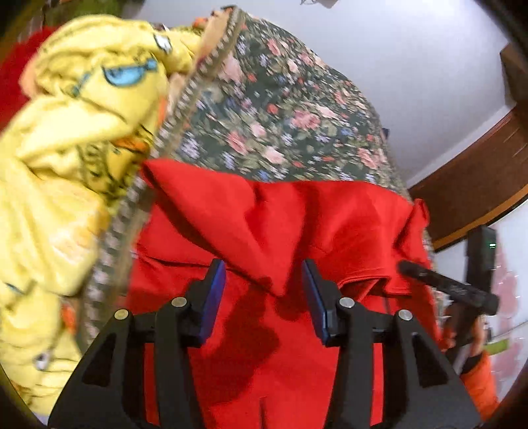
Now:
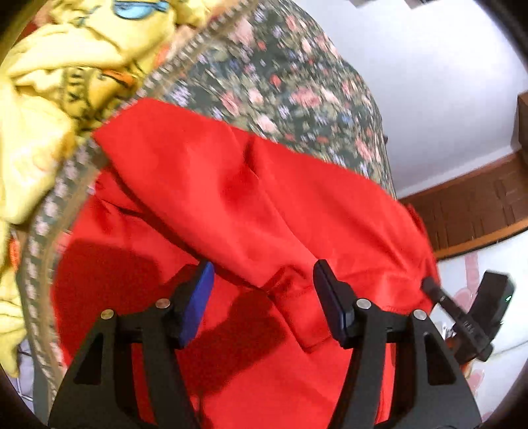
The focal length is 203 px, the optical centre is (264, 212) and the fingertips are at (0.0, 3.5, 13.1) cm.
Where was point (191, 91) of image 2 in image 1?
[199, 141]
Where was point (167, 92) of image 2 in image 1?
[178, 147]
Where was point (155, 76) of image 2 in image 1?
[163, 134]
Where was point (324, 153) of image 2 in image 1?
[331, 173]
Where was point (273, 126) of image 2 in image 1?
[280, 156]
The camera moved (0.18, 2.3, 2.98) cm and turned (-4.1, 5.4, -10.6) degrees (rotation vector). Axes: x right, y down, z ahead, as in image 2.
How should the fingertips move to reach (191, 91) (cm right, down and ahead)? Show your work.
Same point in image 1: (199, 141)
Lens distortion: too large to triangulate
Estimated depth ≈ 22.7 cm
Right of the camera ≈ -10.0 cm
Down from the camera ≈ -16.5 cm
From the fingertips = (right, down, depth) - fingertips = (-10.0, -16.5, 22.7) - (0.0, 3.5, 13.1) = (-10.0, -20.0, 9.6) cm
If I closed now, would that point be between the fingertips? no
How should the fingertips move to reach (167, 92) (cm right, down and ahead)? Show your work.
Same point in image 1: (178, 147)
Lens distortion: too large to triangulate
Estimated depth ≈ 20.3 cm
Right of the camera ≈ -12.3 cm
Down from the camera ≈ -15.3 cm
From the fingertips = (right, down, depth) - fingertips = (-12.3, -15.3, 20.3) - (0.0, 3.5, 13.1) = (-12.3, -18.8, 7.2) cm
If I closed now, would that point be between the fingertips? no
